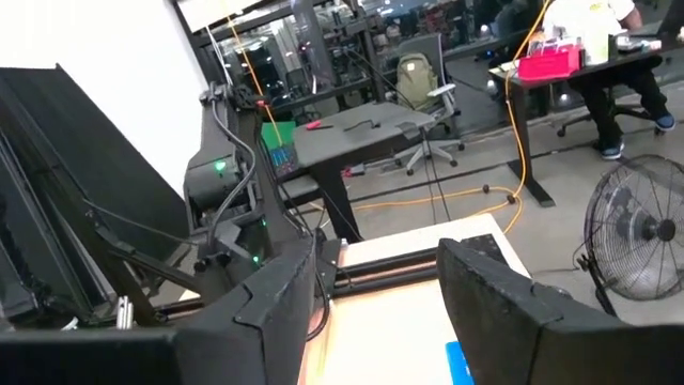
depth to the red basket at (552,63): 198.1 cm.
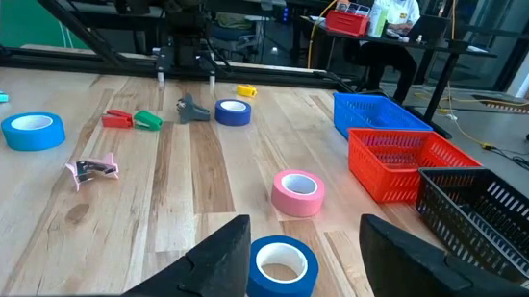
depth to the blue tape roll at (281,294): 23.8 cm.
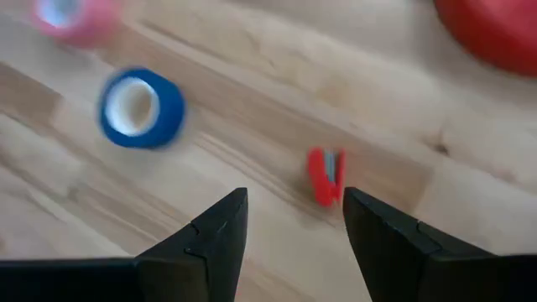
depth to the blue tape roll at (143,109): 22.9 cm.
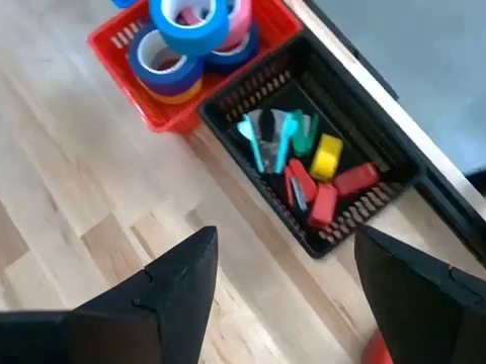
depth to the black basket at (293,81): 31.4 cm.
